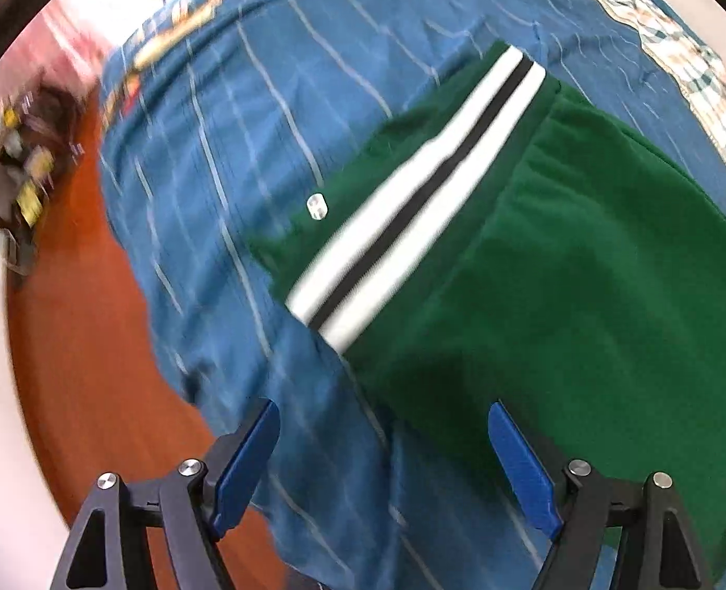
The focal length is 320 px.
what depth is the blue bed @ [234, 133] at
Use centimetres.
19.5 cm
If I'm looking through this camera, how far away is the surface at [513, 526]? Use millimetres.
134 mm
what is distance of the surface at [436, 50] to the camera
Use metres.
0.210 m
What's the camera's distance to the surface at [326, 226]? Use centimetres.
17.3 cm
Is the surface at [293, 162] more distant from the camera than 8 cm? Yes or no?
yes
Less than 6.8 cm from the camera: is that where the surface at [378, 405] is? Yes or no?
no
